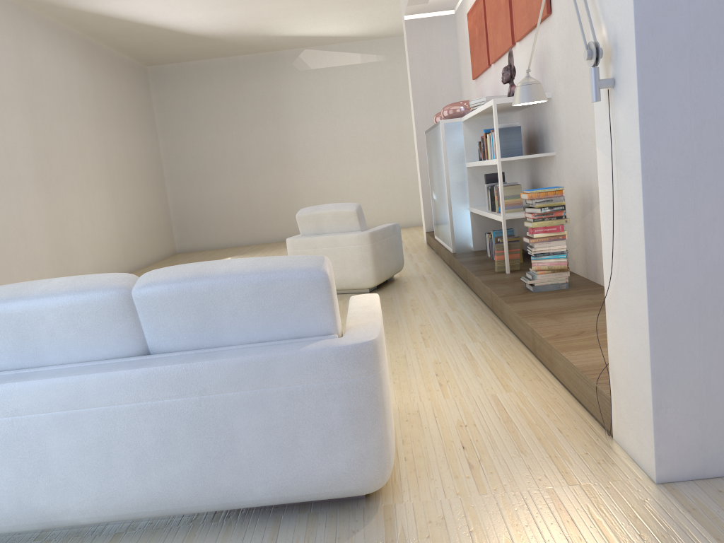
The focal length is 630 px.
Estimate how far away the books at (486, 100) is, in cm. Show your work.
Opposite edges: (470, 104), (506, 95)
Actual span ≈ 36.1 cm
Apparent span = √((506 - 470)² + (104 - 95)²) = 37 px
Depth = focal length × actual span / apparent span = 630 × 36.1 / 37 = 614.7 cm
